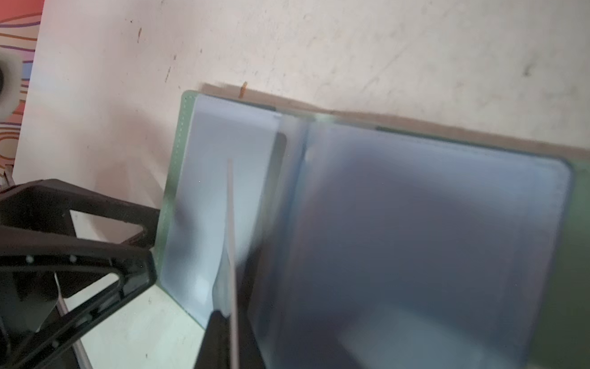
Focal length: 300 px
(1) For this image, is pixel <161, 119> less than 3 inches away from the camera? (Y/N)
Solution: N
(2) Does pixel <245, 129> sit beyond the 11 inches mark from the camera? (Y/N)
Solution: N
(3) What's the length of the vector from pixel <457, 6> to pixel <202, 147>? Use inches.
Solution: 4.1 inches
